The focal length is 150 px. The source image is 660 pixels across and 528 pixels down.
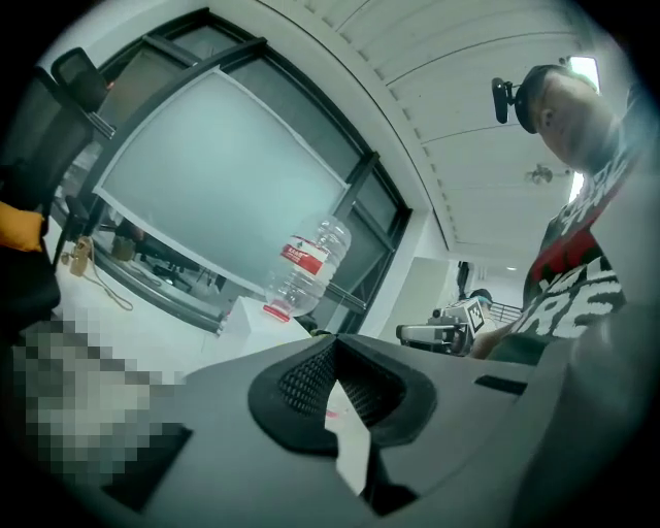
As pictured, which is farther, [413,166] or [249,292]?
[413,166]

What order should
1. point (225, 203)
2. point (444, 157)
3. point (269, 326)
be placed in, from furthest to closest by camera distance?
point (444, 157) → point (225, 203) → point (269, 326)

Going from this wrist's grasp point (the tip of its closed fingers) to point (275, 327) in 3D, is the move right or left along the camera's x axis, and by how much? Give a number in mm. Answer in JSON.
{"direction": "left", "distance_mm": 201}

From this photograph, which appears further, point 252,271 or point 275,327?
point 252,271

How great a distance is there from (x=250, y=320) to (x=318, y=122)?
5.675 feet

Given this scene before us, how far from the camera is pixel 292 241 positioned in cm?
60.1

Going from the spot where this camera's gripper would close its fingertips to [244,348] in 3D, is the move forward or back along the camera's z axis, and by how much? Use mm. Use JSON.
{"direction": "forward", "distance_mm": 299}

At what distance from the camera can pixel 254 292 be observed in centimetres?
113.7

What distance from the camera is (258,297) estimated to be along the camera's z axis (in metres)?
1.16

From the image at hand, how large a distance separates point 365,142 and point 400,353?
6.333ft

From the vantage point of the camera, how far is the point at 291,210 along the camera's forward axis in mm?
1183

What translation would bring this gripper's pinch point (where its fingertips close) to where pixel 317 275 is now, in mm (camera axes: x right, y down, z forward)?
(-63, -7, 466)

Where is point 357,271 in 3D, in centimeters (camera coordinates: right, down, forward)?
(29.9, 10.0, 182.4)

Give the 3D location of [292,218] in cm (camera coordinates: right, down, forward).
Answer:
(-31.7, -36.2, 120.2)

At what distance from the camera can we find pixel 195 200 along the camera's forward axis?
2.557 feet

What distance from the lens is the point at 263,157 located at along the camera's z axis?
0.97 m

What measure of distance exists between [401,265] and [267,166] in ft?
5.42

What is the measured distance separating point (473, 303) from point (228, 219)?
1260 millimetres

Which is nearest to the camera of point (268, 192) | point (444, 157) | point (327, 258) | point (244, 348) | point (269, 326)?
point (244, 348)

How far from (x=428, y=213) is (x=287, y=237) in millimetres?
1785

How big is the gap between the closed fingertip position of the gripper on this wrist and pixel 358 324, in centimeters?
174.7

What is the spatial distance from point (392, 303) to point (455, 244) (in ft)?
6.60

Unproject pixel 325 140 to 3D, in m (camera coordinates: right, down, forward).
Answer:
(-0.065, -1.196, 1.293)

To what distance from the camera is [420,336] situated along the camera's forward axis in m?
0.23

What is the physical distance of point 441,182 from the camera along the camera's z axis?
1.63m

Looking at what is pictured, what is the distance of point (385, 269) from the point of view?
5.947ft

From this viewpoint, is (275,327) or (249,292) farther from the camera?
(249,292)
